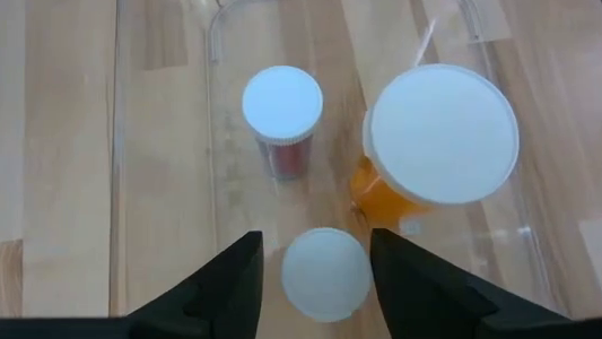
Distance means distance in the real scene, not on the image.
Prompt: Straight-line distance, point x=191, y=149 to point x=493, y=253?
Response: approx. 0.150 metres

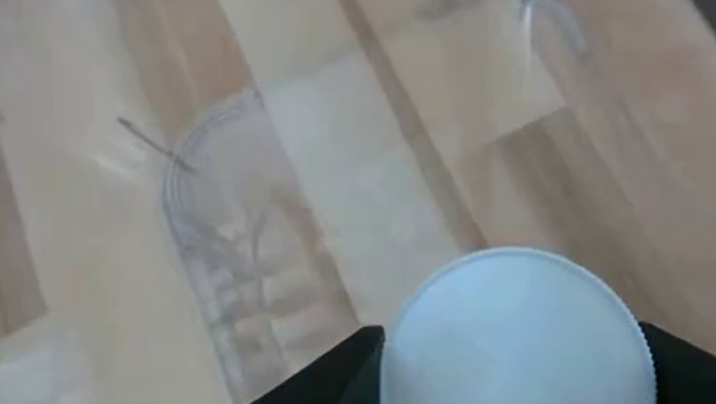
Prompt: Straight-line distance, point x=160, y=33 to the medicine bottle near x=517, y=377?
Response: approx. 0.181 metres

